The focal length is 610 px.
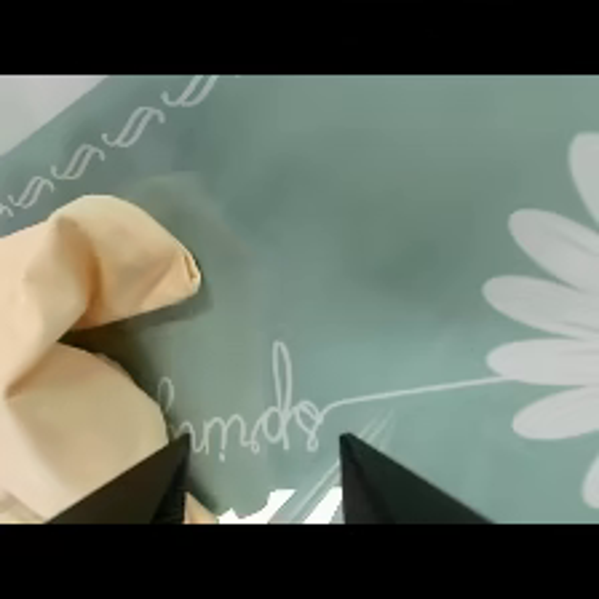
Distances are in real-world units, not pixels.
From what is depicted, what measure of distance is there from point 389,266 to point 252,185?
5.4 cm

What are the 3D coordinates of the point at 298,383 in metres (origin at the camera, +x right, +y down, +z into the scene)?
(0.014, 0.019, 0.229)

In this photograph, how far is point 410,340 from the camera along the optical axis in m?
0.198

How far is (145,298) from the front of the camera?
0.237 m

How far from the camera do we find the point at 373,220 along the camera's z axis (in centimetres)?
18.9

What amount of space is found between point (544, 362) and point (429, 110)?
0.078m

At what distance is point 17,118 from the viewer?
261mm

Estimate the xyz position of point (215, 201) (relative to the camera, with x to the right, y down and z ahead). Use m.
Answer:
(-0.016, -0.047, 0.220)

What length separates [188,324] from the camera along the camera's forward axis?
252 mm

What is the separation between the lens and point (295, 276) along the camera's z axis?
21.2cm

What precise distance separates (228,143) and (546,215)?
0.103 metres

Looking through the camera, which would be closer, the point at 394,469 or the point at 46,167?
the point at 394,469

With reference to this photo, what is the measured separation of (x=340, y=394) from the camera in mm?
221

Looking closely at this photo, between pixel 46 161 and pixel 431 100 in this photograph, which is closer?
pixel 431 100

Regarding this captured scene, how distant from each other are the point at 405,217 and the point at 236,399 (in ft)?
0.345

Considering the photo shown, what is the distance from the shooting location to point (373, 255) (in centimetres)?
19.3

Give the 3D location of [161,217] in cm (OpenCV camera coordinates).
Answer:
(-3.8, -4.5, 23.8)

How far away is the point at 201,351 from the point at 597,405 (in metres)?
0.143

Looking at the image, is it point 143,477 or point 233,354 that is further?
point 233,354

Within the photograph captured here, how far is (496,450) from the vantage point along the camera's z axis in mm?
196

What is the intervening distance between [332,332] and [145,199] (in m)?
0.091
